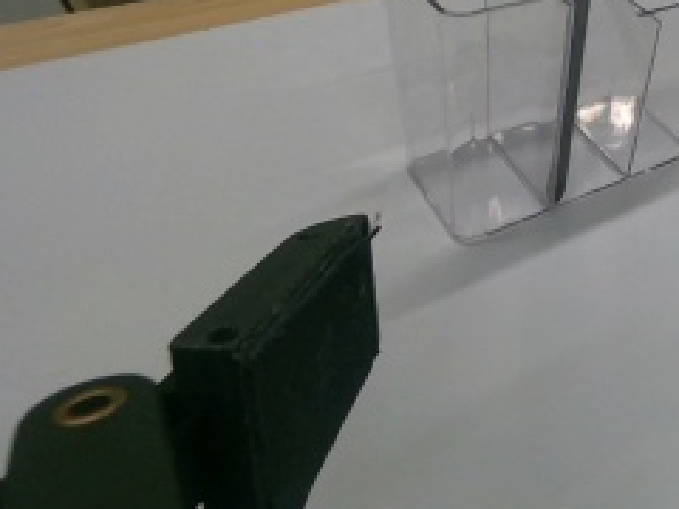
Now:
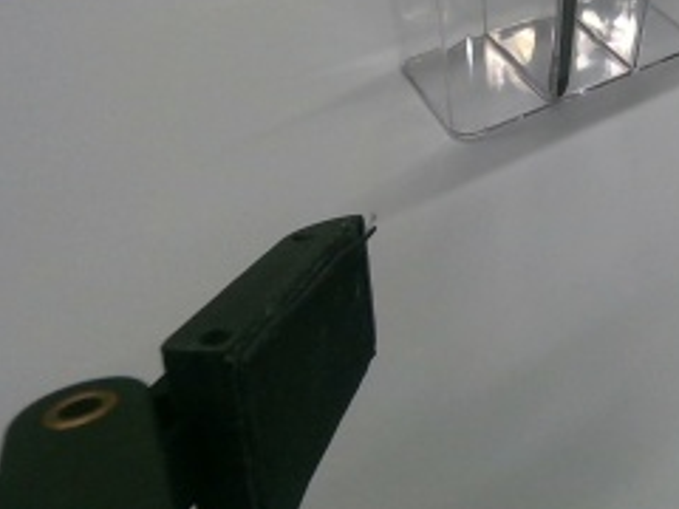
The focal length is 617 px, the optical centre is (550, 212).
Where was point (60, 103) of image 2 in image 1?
[83, 193]
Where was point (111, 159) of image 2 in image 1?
[128, 252]
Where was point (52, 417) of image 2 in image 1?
on the gripper
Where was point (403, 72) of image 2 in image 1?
[409, 172]
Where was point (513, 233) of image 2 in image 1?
[508, 339]
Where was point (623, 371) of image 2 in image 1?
[609, 485]
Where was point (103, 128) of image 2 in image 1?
[121, 220]
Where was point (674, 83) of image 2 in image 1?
[665, 190]
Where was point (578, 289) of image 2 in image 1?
[568, 399]
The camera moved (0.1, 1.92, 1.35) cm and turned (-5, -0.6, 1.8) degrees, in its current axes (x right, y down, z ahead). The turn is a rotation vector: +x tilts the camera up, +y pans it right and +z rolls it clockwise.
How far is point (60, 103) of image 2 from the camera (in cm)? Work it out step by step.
Match in image 1: (83, 193)
Lens distortion: small
Without the rotation = (83, 193) rotated by (5, 0.6, -1.8) degrees = (89, 154)
Shift in y = 154 − 103 = 51 px
Pixels from centre = 154 − 212 = -58 px
Depth = (focal length × move down − pixels from centre × move ahead) / shift = (617 × 1.92 − (-58) × 1.35) / 51 = (1184.64 − (-78.3)) / 51 = 1262.94 / 51 = 24.8 cm
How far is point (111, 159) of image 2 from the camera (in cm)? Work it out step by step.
Match in image 1: (128, 252)
Lens distortion: small
Without the rotation = (128, 252) rotated by (5, 0.6, -1.8) degrees = (139, 211)
Shift in y = 211 − 159 = 52 px
Pixels from centre = 211 − 212 = -1 px
Depth = (focal length × move down − pixels from centre × move ahead) / shift = (617 × 1.92 − (-1) × 1.35) / 52 = (1184.64 − (-1.35)) / 52 = 1185.99 / 52 = 22.8 cm
